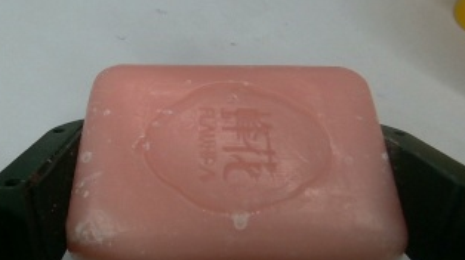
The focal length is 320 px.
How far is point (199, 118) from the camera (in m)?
0.075
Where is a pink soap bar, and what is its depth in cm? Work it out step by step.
Pixel: (234, 164)
Endpoints: (78, 165), (390, 168)
Apparent size = √((390 − 78)² + (168 − 165)²) = 312 px
Real size ≈ 7.1 cm
Depth = focal length × real size / apparent size = 320 × 7.1 / 312 = 7.3 cm
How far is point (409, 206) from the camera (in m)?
0.072
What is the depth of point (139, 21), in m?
0.141
